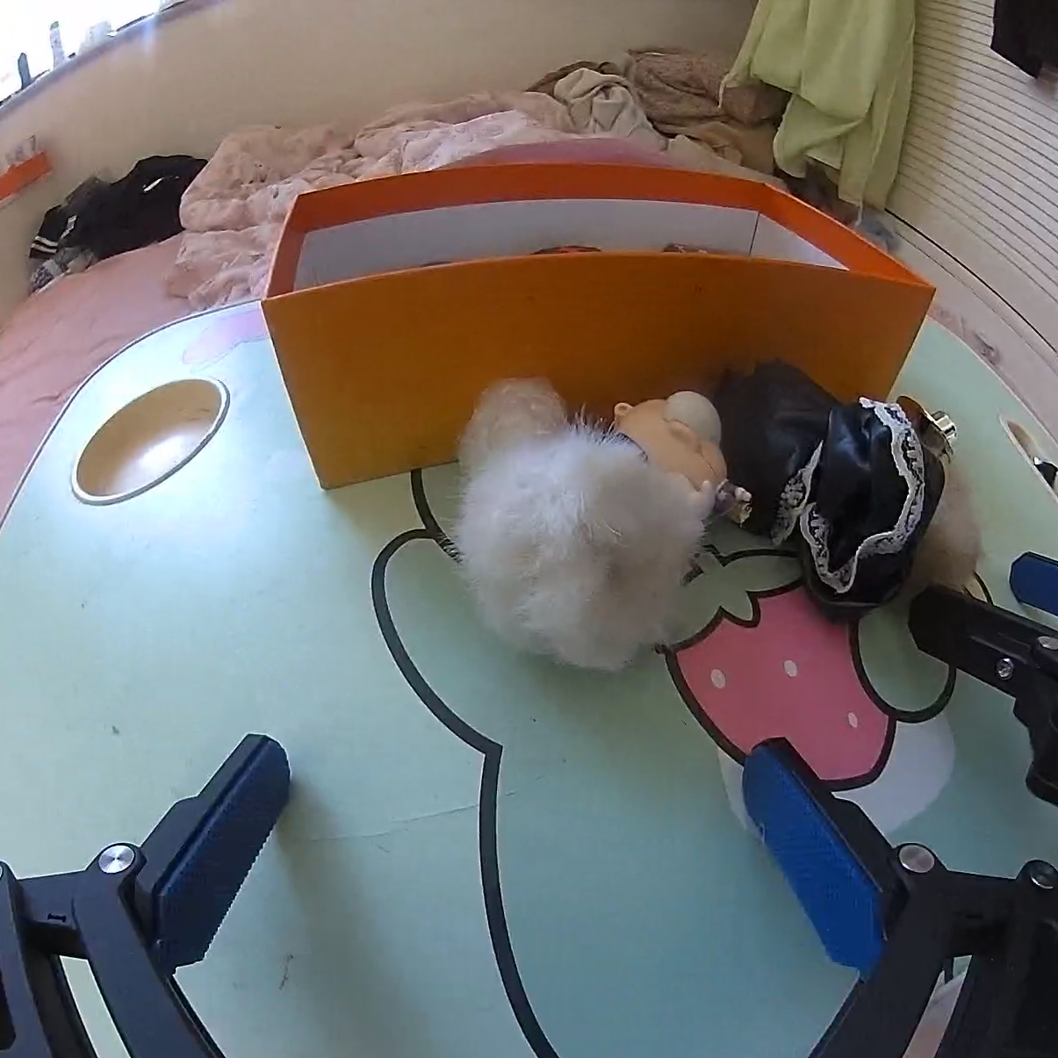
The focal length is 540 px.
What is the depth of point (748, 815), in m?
0.106
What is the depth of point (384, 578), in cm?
14.3
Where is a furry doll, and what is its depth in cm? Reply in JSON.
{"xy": [587, 563], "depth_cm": 10.0}
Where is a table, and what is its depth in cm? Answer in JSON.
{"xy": [166, 615], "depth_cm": 13.7}
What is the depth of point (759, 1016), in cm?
8.0
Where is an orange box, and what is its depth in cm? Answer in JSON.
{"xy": [587, 361], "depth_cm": 14.2}
